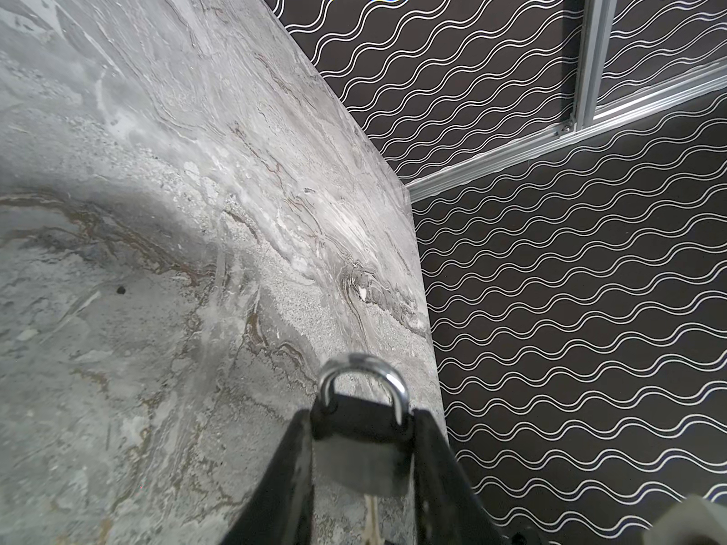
camera to the padlock at (364,453) distance pls
(a) 15.5 cm
(b) 26.4 cm
(c) 9.1 cm
(d) 5.4 cm
(c)
camera to pixel (277,263) distance pls
(a) 74.3 cm
(b) 45.8 cm
(c) 28.2 cm
(c)
camera to pixel (37,500) distance pls
(a) 8.1 cm
(b) 12.9 cm
(b)
camera to pixel (270,327) distance pls
(a) 25.8 cm
(b) 38.0 cm
(c) 17.5 cm
(a)
